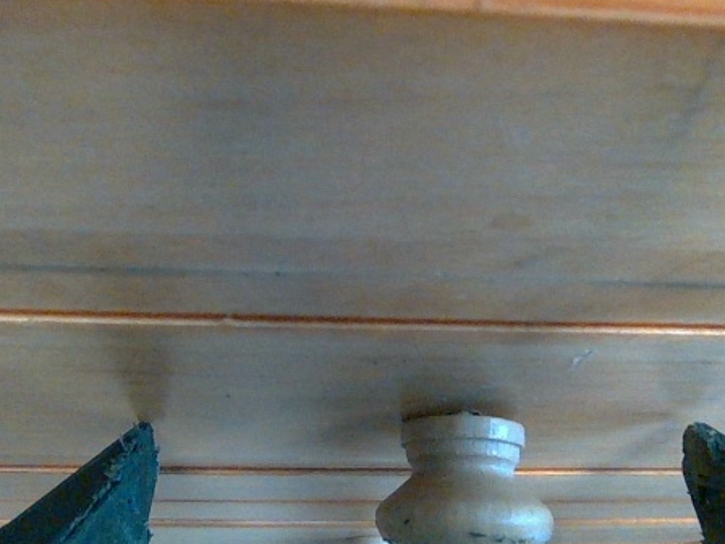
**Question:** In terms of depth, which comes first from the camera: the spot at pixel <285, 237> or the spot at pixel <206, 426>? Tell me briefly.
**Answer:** The spot at pixel <285, 237>.

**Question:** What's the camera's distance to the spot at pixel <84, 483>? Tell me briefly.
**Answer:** 7.9 centimetres, roughly.

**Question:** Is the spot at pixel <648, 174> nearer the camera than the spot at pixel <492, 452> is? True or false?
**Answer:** true

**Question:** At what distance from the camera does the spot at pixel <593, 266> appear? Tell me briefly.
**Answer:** The spot at pixel <593, 266> sits about 6.1 centimetres away.

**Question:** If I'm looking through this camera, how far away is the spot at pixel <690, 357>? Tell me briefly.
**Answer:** About 8.0 centimetres.

